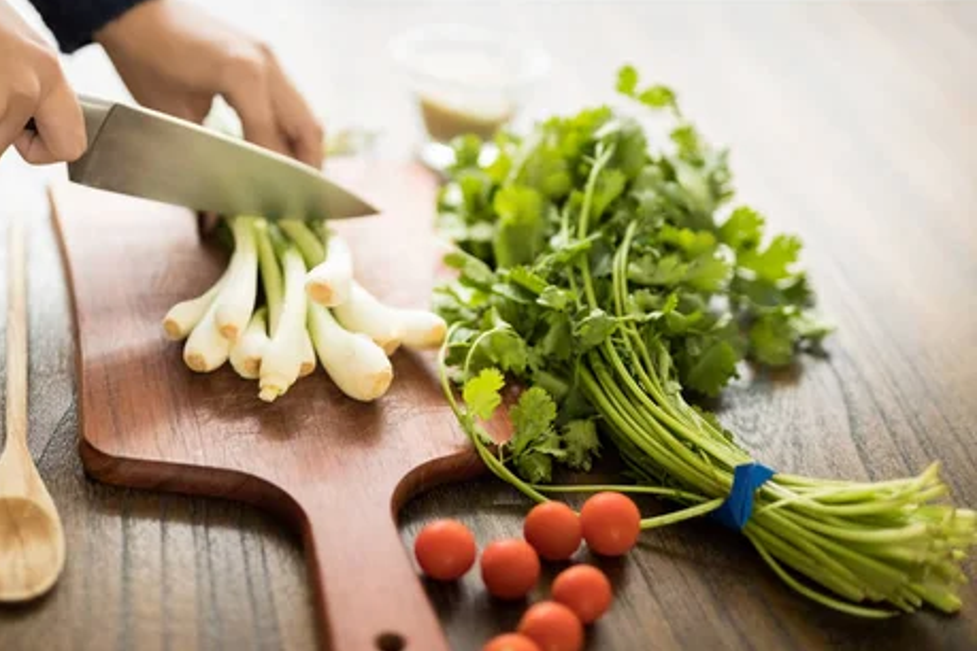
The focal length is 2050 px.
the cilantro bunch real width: 0.7 ft
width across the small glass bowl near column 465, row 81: 0.3 ft
